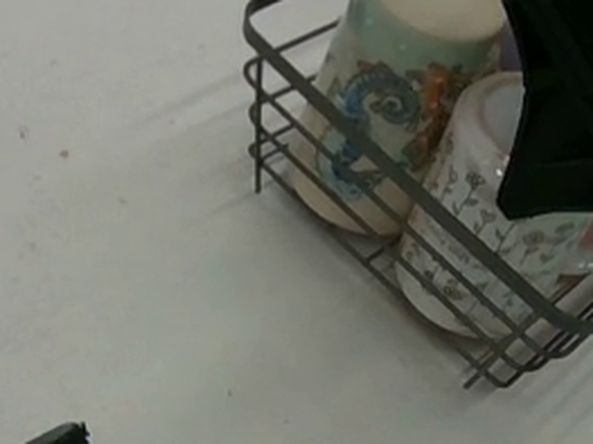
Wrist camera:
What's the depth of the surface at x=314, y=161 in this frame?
Roughly 502mm from the viewpoint.
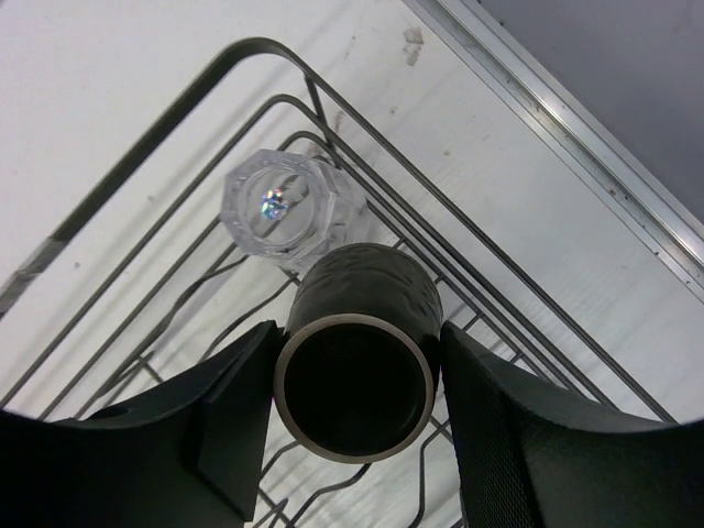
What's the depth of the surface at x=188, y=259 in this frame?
Roughly 289mm from the viewpoint.
